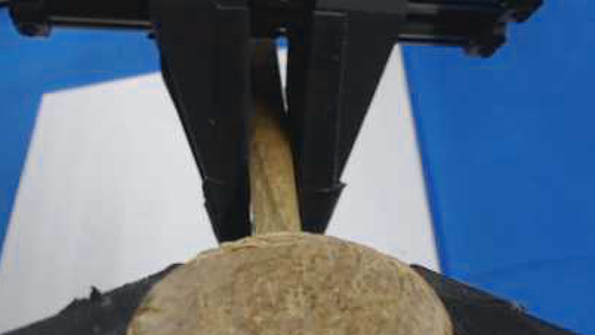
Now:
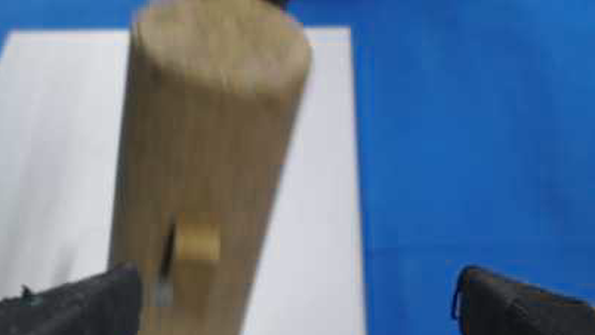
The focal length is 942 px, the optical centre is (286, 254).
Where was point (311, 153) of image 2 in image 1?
[376, 174]
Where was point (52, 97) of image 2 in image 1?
[92, 156]
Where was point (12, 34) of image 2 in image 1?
[45, 95]
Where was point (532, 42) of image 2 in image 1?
out of view
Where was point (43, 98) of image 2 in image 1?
[83, 160]
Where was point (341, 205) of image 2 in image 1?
[418, 229]
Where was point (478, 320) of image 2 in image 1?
on the gripper
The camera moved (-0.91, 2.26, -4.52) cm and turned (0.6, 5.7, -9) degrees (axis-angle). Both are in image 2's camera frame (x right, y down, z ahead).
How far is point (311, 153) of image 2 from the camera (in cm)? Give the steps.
Same point in image 1: (376, 174)
Lens distortion: small
Corrected for the turn = (376, 174) rotated by (-0.6, -5.7, 9) degrees = (293, 192)
Shift in y = 192 - 153 = 39 px
Pixels from centre = 192 - 254 = -62 px
Depth = (focal length × move down - pixels from centre × move ahead) / shift = (942 × 2.26 - (-62) × (-4.52)) / 39 = (2128.92 - 280.24) / 39 = 1848.68 / 39 = 47.4 cm
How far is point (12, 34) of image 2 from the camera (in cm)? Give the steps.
Same point in image 1: (45, 95)
Lens distortion: small
Corrected for the turn = (45, 95) rotated by (-0.6, -5.7, 9) degrees = (-29, 56)
Shift in x = -29 - 12 = -41 px
Pixels from centre = -29 - 286 = -315 px
Depth = (focal length × move right - pixels from centre × move ahead) / shift = (942 × (-0.91) - (-315) × (-4.52)) / (-41) = (-857.22 - 1423.8) / (-41) = -2281.02 / (-41) = 55.6 cm
